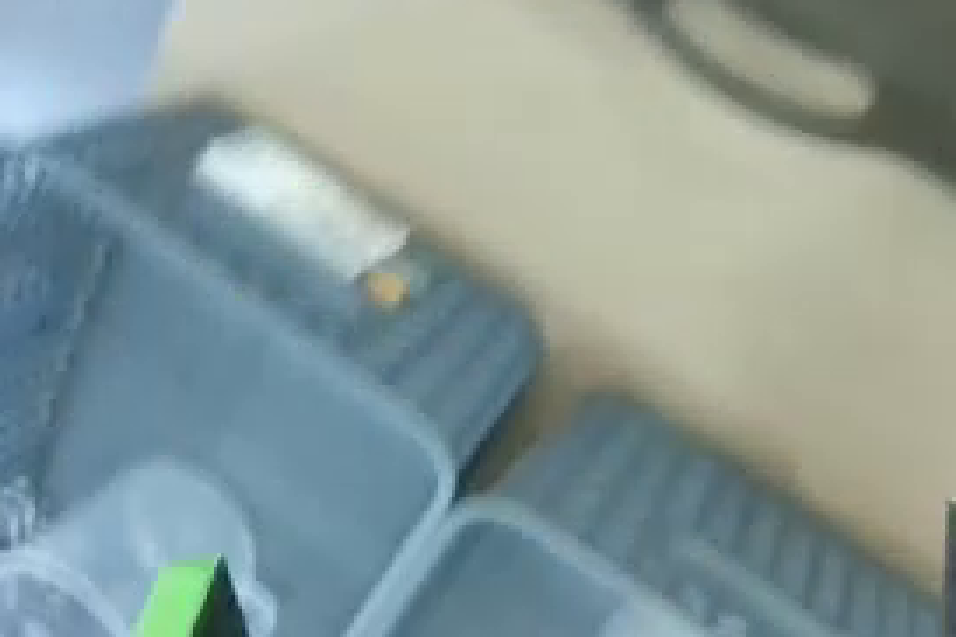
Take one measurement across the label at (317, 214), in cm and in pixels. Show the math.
Actual size: about 9.0 cm
Edges: (214, 143), (387, 262)
Size in pixels = sqrt((387 - 214)^2 + (262 - 143)^2) = 210 px
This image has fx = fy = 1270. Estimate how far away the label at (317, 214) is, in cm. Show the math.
Distance = focal length * actual size / size in pixels = 1270 * 9.0 / 210 = 54.4 cm
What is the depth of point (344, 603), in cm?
61.4
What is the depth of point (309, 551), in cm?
61.4
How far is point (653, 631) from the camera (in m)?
0.545
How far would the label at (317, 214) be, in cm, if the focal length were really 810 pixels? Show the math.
Distance = focal length * actual size / size in pixels = 810 * 9.0 / 210 = 34.7 cm
